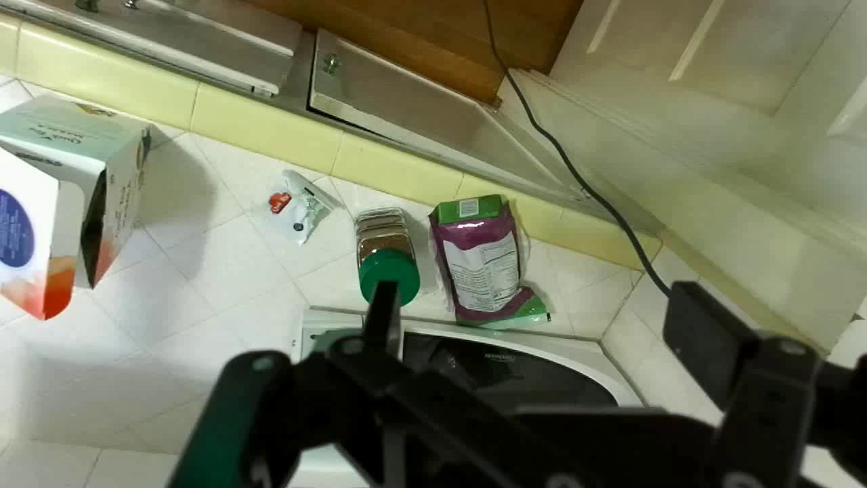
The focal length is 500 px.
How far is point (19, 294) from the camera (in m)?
0.438
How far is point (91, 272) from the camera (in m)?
0.478
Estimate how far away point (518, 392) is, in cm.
70.7
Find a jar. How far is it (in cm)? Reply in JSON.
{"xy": [387, 255], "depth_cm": 53.6}
